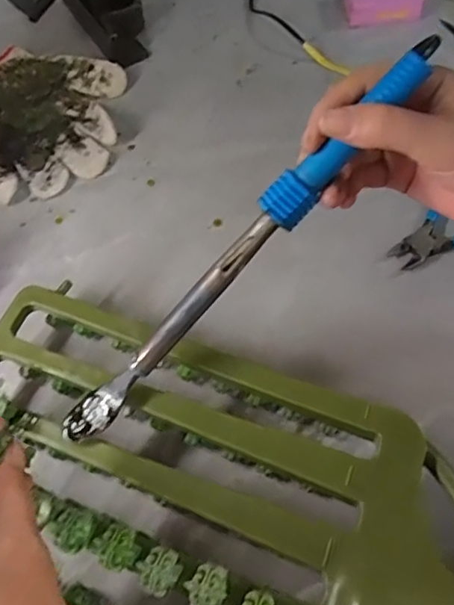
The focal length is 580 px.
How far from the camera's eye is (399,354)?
411mm

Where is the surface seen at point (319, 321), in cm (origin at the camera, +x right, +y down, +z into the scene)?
(6.8, 1.3, 42.1)

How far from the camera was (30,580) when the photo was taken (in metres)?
0.23

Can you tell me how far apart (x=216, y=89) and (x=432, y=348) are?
1.051ft

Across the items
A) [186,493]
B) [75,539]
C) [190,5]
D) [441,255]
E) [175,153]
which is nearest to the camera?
[75,539]

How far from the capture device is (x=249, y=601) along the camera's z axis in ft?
0.92

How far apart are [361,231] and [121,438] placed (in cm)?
22.8

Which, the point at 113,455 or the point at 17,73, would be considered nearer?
the point at 113,455

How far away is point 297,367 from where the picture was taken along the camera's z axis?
407mm

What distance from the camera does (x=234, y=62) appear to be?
1.855ft

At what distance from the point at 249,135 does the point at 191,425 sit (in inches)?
11.08

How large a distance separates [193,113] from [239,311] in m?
0.23

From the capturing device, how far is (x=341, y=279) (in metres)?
0.43

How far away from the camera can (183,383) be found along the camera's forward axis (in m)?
0.41

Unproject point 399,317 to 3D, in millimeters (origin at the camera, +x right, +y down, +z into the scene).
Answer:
(127, 10, 423)

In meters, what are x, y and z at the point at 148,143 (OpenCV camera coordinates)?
(-0.073, -0.147, 0.522)

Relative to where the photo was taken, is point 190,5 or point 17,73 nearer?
point 17,73

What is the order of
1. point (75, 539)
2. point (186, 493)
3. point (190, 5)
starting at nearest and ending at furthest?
point (75, 539)
point (186, 493)
point (190, 5)

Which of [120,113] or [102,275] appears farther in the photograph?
[120,113]

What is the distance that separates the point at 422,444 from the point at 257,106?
344 millimetres

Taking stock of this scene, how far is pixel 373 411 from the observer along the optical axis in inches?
13.21

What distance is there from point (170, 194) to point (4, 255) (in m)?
0.14

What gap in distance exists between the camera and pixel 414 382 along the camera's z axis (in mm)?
400
